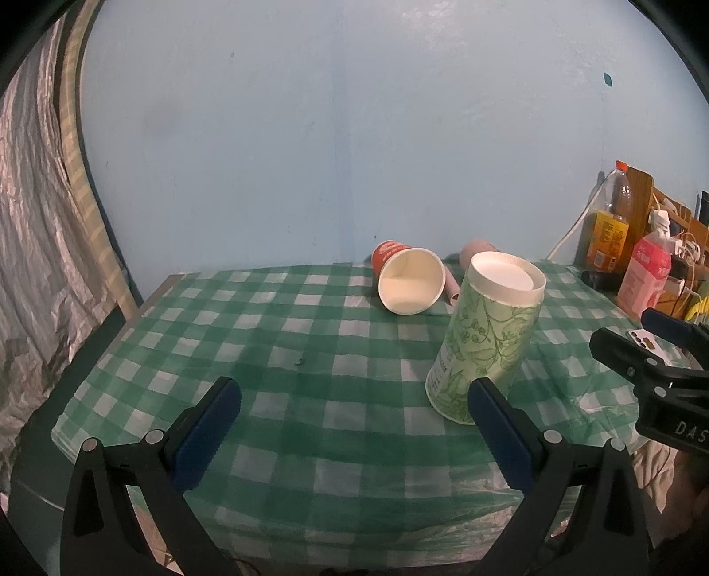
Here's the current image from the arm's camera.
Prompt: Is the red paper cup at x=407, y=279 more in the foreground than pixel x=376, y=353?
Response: Nope

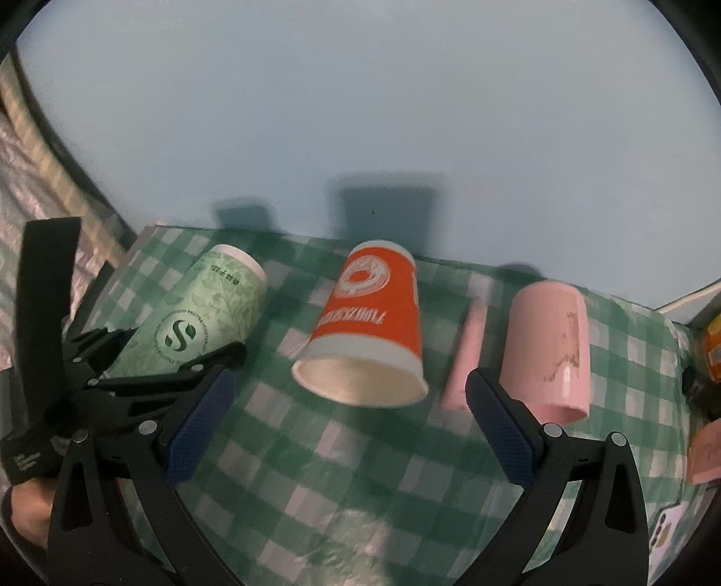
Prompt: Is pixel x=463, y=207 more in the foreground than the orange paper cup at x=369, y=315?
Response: Nope

